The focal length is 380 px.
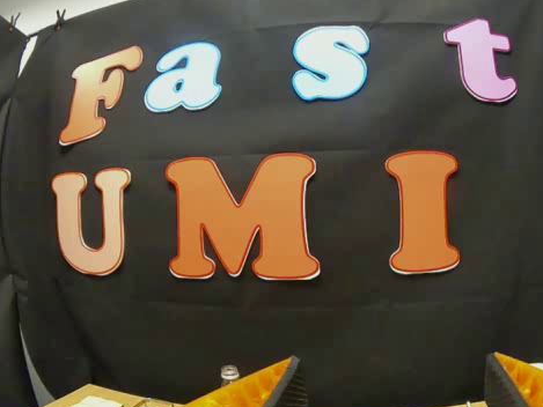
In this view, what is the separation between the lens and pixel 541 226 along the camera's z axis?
71.6 centimetres

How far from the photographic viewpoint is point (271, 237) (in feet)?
2.821

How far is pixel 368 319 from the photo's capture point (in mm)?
796

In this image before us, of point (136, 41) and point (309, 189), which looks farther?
point (136, 41)

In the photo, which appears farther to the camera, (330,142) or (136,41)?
(136,41)

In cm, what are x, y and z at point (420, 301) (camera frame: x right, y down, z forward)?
(33.2, 26.1, 77.3)

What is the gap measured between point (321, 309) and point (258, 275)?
17.0cm

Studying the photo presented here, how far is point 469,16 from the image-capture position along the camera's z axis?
0.829m

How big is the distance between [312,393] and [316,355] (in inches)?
4.87

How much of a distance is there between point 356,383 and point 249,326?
0.982 feet

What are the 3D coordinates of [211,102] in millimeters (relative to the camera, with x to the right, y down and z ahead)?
(-167, -286, 912)

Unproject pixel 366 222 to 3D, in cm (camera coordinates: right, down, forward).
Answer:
(21.5, 5.0, 82.1)

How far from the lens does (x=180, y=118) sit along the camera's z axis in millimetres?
918

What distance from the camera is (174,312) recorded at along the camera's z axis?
0.888 meters

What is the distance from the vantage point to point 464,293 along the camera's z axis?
0.750m

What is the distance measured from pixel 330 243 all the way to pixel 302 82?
457 millimetres

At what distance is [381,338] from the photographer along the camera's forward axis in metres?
0.783

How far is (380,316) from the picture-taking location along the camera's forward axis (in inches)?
31.13

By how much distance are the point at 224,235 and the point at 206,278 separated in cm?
12.6

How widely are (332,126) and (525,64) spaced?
58.8 centimetres
